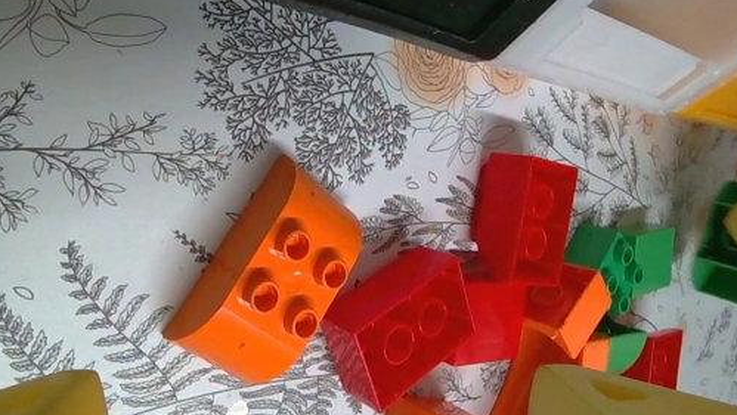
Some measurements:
Input: Measuring horizontal pixel position from the image's left edge, is the orange rounded brick at pixel (x=268, y=272) farther from that edge than the red brick at pixel (x=408, y=322)?
Output: no
Input: Which side of the orange rounded brick at pixel (x=268, y=272) is the red brick at pixel (x=408, y=322) on, right or left?
Output: right
